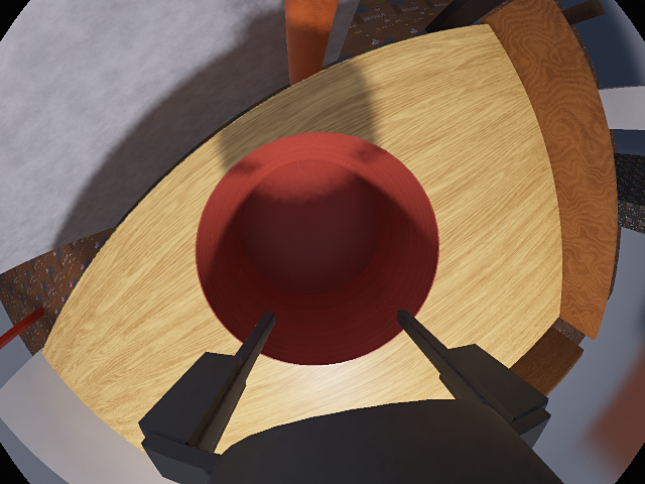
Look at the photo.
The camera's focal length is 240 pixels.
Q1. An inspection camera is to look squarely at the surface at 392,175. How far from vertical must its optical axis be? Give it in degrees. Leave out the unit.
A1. 89

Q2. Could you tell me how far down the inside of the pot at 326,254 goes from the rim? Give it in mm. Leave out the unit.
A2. 134

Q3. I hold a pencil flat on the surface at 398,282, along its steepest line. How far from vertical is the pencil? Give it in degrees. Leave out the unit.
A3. 1

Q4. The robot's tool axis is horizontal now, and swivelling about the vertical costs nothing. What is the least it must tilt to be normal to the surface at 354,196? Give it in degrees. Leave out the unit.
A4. 90

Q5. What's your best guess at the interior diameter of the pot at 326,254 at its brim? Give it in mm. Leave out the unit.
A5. 190

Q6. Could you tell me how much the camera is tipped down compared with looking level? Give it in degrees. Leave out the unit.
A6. 74

